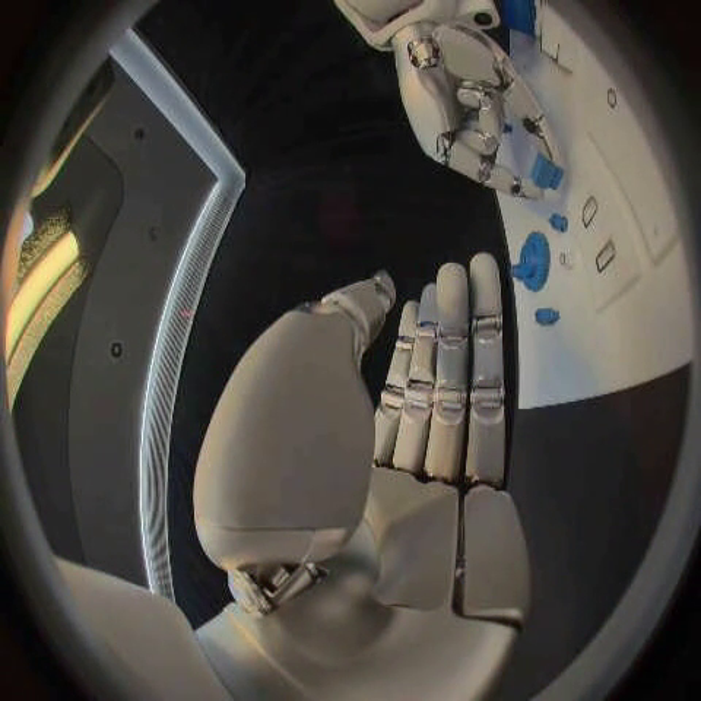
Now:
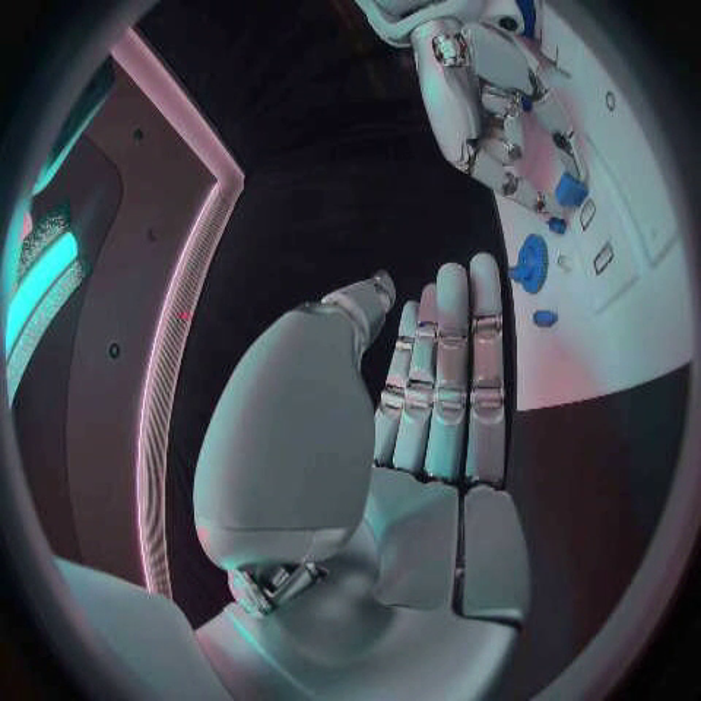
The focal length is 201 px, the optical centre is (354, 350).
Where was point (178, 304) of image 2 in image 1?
[179, 304]
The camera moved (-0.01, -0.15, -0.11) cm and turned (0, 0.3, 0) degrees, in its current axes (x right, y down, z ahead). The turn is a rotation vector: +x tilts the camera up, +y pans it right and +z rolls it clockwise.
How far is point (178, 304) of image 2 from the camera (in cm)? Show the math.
Same point in image 1: (179, 304)
Lens distortion: too large to triangulate
Depth ~ 80.3 cm
